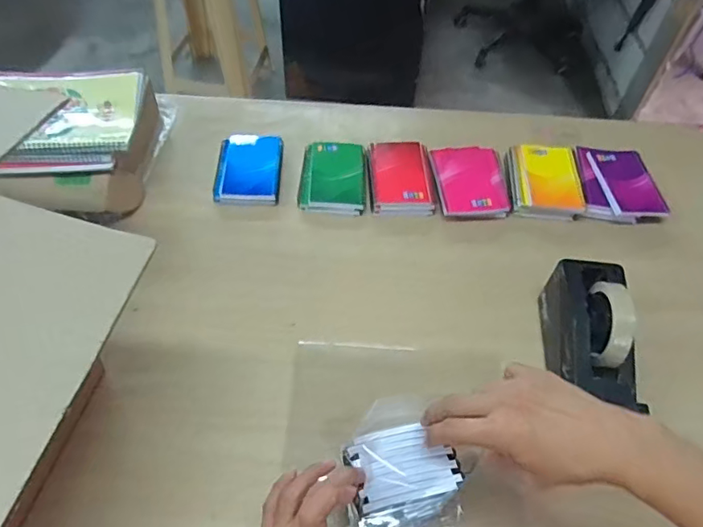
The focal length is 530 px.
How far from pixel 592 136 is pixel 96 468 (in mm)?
891

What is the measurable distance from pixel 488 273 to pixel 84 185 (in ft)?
1.982

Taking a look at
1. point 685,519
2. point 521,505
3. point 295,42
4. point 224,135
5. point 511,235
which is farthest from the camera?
point 295,42

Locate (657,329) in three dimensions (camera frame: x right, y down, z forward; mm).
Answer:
(393, 84, 675)

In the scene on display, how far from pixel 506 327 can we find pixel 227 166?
494 mm

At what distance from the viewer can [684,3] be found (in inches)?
84.38

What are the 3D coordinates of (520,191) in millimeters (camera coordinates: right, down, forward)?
(264, -113, 821)

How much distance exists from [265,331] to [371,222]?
0.236 metres

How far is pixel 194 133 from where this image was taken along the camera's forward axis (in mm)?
908

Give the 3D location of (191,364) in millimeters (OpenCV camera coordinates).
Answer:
(-196, 123, 645)

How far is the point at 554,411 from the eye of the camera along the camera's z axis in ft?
1.193

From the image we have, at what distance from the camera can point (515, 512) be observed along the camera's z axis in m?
0.549

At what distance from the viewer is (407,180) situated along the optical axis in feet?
2.692

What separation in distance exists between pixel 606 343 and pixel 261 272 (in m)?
0.435

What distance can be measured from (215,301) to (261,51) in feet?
7.429

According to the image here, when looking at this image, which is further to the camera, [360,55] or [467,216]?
[360,55]

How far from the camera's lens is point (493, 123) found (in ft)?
3.119

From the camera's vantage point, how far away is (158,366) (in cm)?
63.9

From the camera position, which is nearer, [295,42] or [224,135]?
[224,135]

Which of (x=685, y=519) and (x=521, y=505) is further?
(x=521, y=505)

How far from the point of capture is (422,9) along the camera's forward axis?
2343 millimetres

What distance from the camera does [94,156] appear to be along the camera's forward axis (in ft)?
2.398

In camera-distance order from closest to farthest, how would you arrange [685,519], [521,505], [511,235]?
[685,519], [521,505], [511,235]
